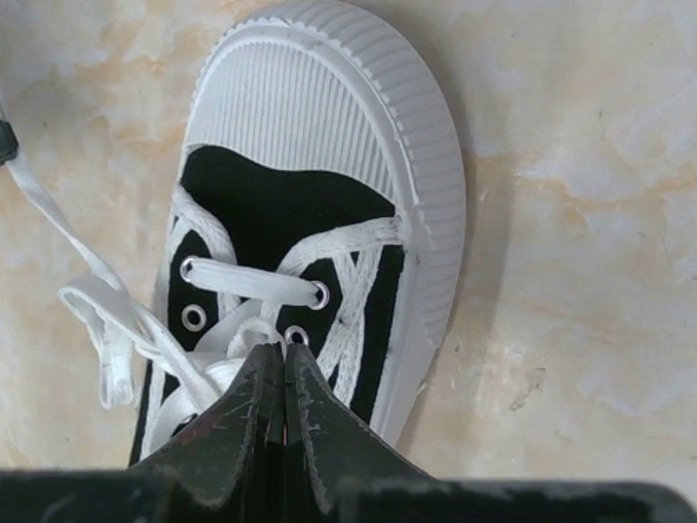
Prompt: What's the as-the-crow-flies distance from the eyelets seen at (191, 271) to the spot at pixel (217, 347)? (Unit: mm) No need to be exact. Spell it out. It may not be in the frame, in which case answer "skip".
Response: twenty-five millimetres

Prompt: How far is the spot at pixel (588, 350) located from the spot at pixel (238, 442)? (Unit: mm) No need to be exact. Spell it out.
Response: one hundred forty millimetres

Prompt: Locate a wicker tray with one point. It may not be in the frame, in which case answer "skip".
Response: skip

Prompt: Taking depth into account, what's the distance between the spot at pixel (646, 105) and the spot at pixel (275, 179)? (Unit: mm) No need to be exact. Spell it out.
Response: one hundred six millimetres

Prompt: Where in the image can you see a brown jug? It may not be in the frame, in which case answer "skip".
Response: skip

